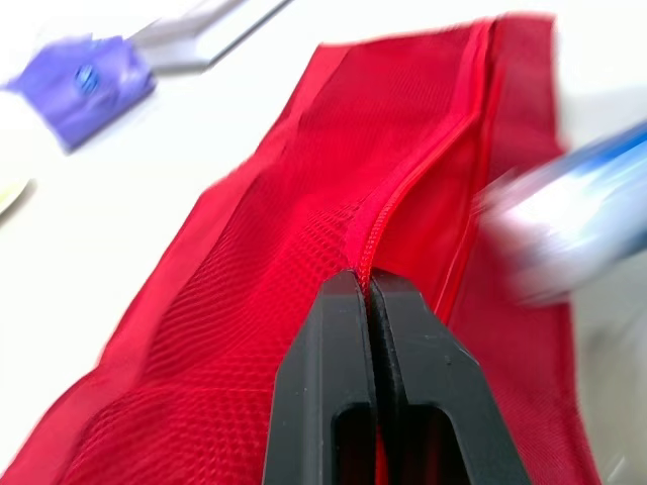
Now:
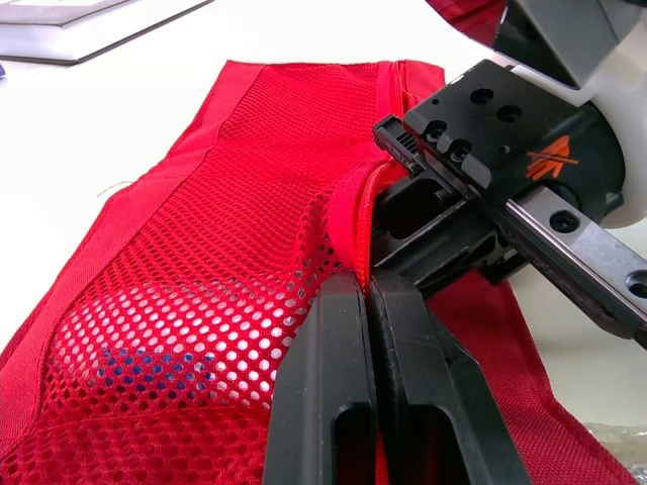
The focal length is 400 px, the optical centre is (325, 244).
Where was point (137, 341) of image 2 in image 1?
hidden
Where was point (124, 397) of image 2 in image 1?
hidden
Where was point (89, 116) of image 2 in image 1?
[234, 107]
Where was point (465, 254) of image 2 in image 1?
moved
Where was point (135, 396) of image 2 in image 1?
hidden
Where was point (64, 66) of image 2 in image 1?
[200, 69]
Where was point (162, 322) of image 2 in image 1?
hidden
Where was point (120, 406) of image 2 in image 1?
hidden
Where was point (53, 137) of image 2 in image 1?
[210, 130]
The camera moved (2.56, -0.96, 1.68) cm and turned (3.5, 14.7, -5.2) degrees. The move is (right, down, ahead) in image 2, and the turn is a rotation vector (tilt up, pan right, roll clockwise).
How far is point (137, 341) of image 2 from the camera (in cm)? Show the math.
Match in image 1: hidden, so can't triangulate
Depth by eye ~ 11.9 cm
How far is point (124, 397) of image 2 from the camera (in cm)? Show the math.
Match in image 1: hidden, so can't triangulate
Depth by eye ~ 10.9 cm
